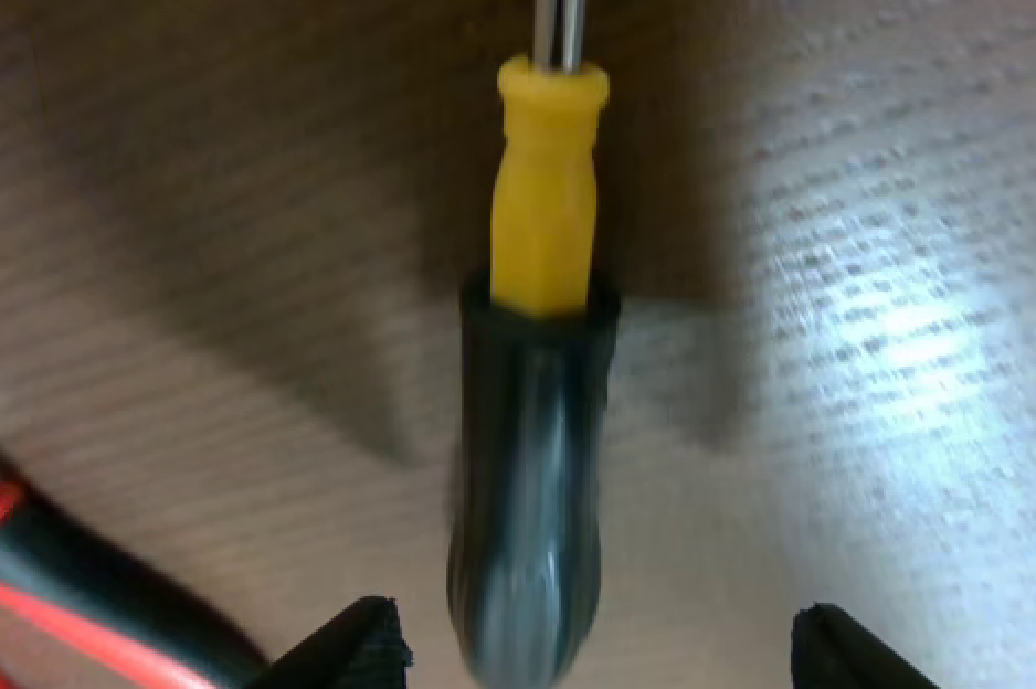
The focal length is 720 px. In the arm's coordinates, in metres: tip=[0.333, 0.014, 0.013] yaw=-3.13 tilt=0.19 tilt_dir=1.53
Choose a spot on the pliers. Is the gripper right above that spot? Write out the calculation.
Pliers: pixel (1, 546)
Going straight down, the gripper lands at: (595, 598)
Offset right in the picture ≈ -0.093 m
Offset up in the picture ≈ -0.004 m
Picture right, in the arm's axes = (cos(yaw), sin(yaw)) = (cos(-3.13), sin(-3.13)) = (-1.000, -0.012)
Picture up, in the arm's axes = (-sin(yaw), cos(yaw)) = (0.012, -1.000)
Move = offset right · picture right + offset up · picture up = -0.093 · (-1.000, -0.012) + (-0.004) · (0.012, -1.000) = (0.093, 0.005) m
Goal = tip + move = (0.333, 0.014) + (0.093, 0.005) = (0.426, 0.019) m
Length of the move = √(0.093² + 0.005²) = 0.093 m
Lined up (within 0.02 m)? 0.093 ≥ 0.02, so no
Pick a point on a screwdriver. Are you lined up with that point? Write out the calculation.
Screwdriver: pixel (540, 310)
Going straight down, the gripper lands at: (595, 598)
Offset right in the picture ≈ -0.006 m
Offset up in the picture ≈ 0.045 m
Picture right, in the arm's axes = (cos(yaw), sin(yaw)) = (cos(-3.13), sin(-3.13)) = (-1.000, -0.012)
Picture up, in the arm's axes = (-sin(yaw), cos(yaw)) = (0.012, -1.000)
Move = offset right · picture right + offset up · picture up = -0.006 · (-1.000, -0.012) + 0.045 · (0.012, -1.000) = (0.007, -0.045) m
Goal = tip + move = (0.333, 0.014) + (0.007, -0.045) = (0.340, -0.031) m
Length of the move = √(0.007² + (-0.045)²) = 0.046 m
Lined up (within 0.02 m)? 0.046 ≥ 0.02, so no
